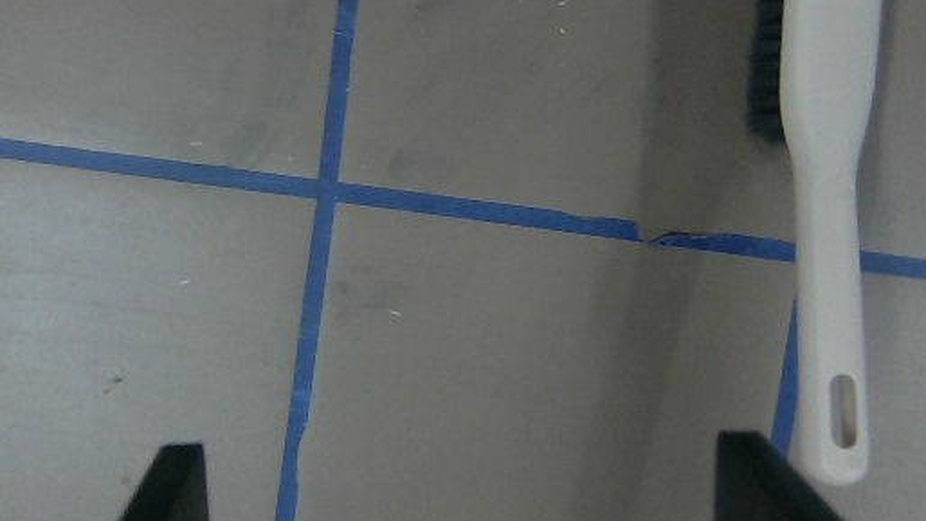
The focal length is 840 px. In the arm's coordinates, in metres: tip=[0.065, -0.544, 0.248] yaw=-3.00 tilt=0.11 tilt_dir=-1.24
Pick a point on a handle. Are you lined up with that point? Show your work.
Handle: pixel (831, 433)
Where the gripper would land: (433, 273)
Error right in the image ≈ 0.152 m
Error up in the image ≈ -0.053 m
Image right, in the arm's axes = (cos(yaw), sin(yaw)) = (cos(-3.00), sin(-3.00)) = (-0.990, -0.141)
Image up, in the arm's axes = (-sin(yaw), cos(yaw)) = (0.141, -0.990)
Move = error right * image right + error up * image up = 0.152 * (-0.990, -0.141) + (-0.053) * (0.141, -0.990) = (-0.158, 0.031) m
New position = tip + move = (0.065, -0.544) + (-0.158, 0.031) = (-0.093, -0.513) m
Distance to move = sqrt((-0.158)^2 + 0.031^2) = 0.161 m
Lined up (within 0.02 m)? 0.161 >= 0.02, so no
